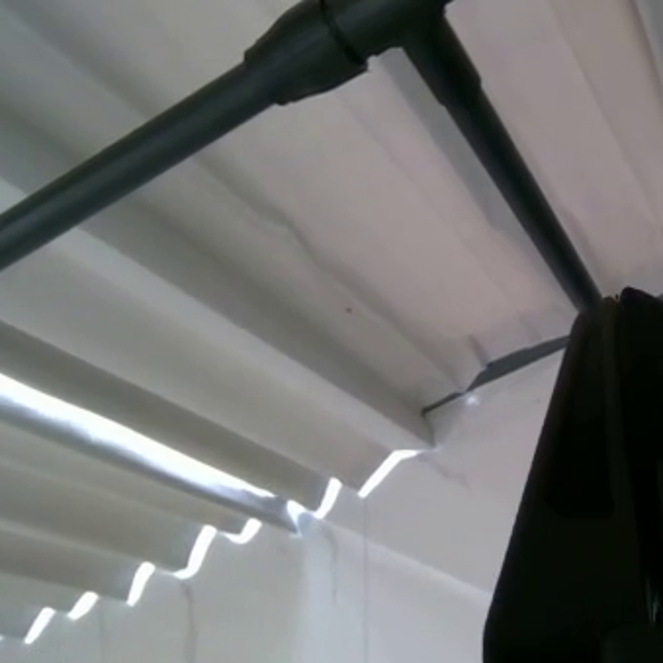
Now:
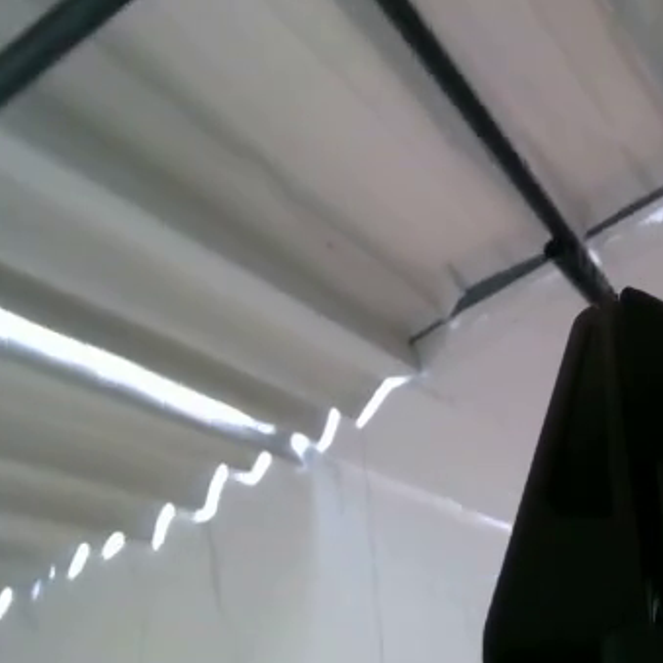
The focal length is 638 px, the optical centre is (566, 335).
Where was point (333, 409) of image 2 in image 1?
[334, 478]
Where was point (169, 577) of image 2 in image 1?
[139, 643]
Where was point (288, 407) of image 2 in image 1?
[286, 474]
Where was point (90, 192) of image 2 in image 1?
[103, 254]
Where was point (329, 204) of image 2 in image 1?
[354, 271]
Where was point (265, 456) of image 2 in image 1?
[254, 521]
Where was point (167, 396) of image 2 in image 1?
[160, 457]
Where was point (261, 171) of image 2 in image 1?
[286, 235]
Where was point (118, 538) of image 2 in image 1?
[90, 597]
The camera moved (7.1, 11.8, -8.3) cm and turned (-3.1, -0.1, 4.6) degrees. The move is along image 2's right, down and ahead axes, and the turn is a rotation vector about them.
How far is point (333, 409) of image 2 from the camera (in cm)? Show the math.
Match in image 1: (334, 478)
Lens distortion: small
With the camera's turn undone = (334, 478) rotated by (3.1, 0.1, -4.6) degrees = (349, 460)
Parallax in y = 460 - 409 = 51 px
Pixels from centre = 460 - 335 = 125 px
Depth = (focal length × move down - pixels from centre × move ahead) / parallax = (638 × 11.8 - 125 × (-8.3)) / 51 = (7528.4 - (-1037.5)) / 51 = 8565.9 / 51 = 168.0 cm
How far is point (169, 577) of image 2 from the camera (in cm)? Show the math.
Match in image 1: (139, 643)
Lens distortion: small
With the camera's turn undone = (139, 643) rotated by (3.1, 0.1, -4.6) degrees = (175, 633)
Parallax in y = 633 - 577 = 56 px
Pixels from centre = 633 - 335 = 298 px
Depth = (focal length × move down - pixels from centre × move ahead) / parallax = (638 × 11.8 - 298 × (-8.3)) / 56 = (7528.4 - (-2473.4)) / 56 = 10001.8 / 56 = 178.6 cm
